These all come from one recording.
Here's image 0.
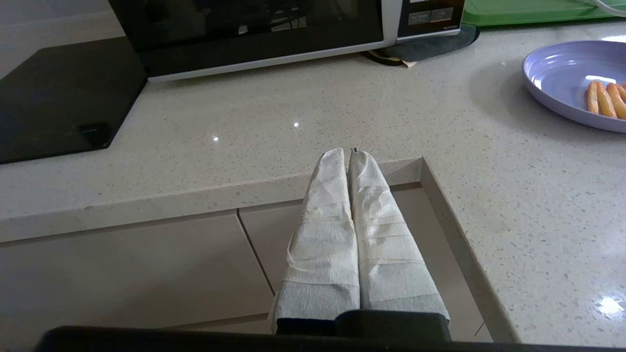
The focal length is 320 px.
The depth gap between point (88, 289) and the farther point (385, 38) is 101 millimetres.
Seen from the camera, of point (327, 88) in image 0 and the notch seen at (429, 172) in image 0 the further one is point (327, 88) in image 0.
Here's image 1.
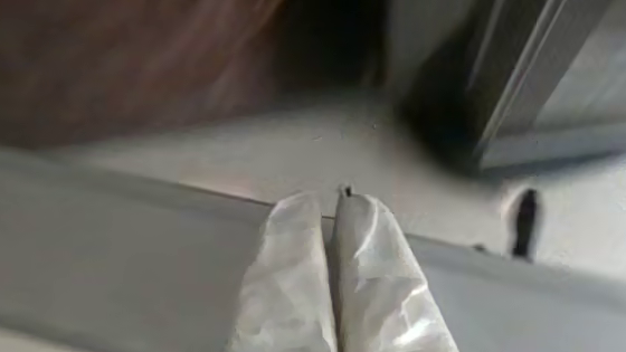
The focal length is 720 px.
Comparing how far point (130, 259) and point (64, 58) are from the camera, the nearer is point (130, 259).
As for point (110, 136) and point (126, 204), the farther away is point (110, 136).
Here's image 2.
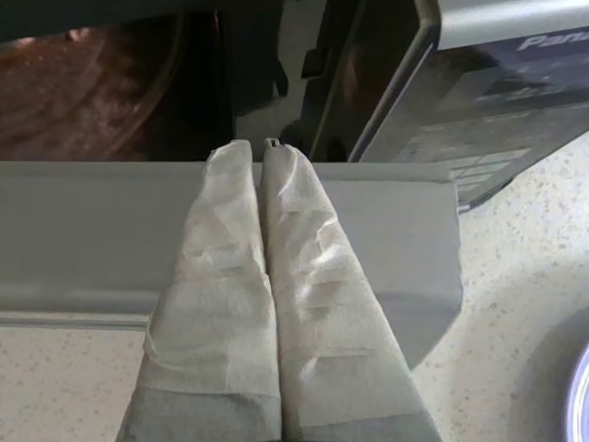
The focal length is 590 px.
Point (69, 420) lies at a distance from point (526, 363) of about 295 millimetres.
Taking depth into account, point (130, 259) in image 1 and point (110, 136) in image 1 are 258 millimetres apart.
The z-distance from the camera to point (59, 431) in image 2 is 370 millimetres.
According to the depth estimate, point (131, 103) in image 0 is 464 millimetres from the camera.
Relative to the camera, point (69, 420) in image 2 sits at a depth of 371 millimetres.
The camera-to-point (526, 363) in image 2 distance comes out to 405 millimetres.
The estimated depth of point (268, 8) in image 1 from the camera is 376 millimetres.
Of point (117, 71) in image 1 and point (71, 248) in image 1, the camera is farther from point (117, 71) in image 1.
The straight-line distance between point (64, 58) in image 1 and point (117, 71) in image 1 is 29 millimetres.
